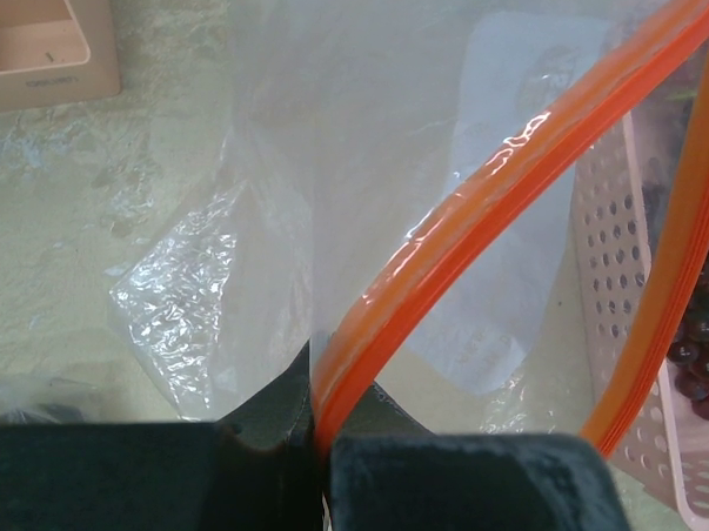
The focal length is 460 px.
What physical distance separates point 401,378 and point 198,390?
5.31 inches

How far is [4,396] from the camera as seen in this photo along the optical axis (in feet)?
0.965

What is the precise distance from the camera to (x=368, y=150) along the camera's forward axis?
32.7 centimetres

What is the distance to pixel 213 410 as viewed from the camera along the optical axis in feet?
0.981

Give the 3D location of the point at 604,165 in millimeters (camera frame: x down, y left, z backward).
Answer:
(-61, -152, -275)

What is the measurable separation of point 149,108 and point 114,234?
92 millimetres

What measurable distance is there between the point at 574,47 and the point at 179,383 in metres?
0.373

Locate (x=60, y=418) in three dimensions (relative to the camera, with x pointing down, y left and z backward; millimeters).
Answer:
(93, 178, -274)

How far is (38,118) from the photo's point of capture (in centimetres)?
31.6

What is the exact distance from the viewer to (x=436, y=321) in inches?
12.38

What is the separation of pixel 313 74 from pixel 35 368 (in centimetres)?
27.5

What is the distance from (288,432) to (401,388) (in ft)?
0.814

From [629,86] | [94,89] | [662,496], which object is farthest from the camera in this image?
[94,89]

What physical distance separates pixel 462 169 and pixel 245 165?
0.506 ft

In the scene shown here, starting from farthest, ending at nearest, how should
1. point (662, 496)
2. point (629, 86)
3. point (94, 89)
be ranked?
point (94, 89) → point (662, 496) → point (629, 86)

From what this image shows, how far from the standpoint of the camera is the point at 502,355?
31.5 centimetres

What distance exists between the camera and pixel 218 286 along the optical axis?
1.009ft

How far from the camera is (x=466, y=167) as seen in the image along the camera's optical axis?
1.075ft

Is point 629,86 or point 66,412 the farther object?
point 66,412

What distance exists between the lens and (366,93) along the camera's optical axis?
0.331 metres

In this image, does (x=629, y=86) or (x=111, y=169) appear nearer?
(x=629, y=86)

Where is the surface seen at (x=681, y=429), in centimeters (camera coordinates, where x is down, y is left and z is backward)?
(11.3, -22.6, -31.3)

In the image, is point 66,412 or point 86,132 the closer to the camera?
point 66,412
